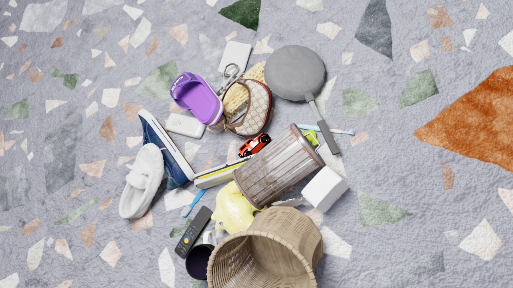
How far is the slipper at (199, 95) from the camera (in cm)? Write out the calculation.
Edges: (174, 80), (221, 115)
Physical size parallel to the image plane ≈ 17.3 cm
Size in the image = √((221 − 174)² + (115 − 80)²) = 59 px
Focal length ≈ 370 px
Depth = focal length × physical size / size in the image = 370 × 17.3 / 59 = 108.5 cm
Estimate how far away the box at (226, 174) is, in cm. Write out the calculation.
Edges: (194, 176), (255, 154)
Physical size parallel to the image plane ≈ 17.8 cm
Size in the image = √((255 − 194)² + (176 − 154)²) = 65 px
Depth = focal length × physical size / size in the image = 370 × 17.8 / 65 = 101.3 cm
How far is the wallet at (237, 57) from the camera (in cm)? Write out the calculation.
Edges: (231, 40), (221, 73)
Physical size parallel to the image plane ≈ 10.9 cm
Size in the image = √((231 − 221)² + (73 − 40)²) = 34 px
Depth = focal length × physical size / size in the image = 370 × 10.9 / 34 = 118.6 cm
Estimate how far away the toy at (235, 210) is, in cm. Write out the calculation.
Edges: (244, 196), (217, 230)
Physical size parallel to the image plane ≈ 11.5 cm
Size in the image = √((244 − 217)² + (230 − 196)²) = 43 px
Depth = focal length × physical size / size in the image = 370 × 11.5 / 43 = 99.0 cm
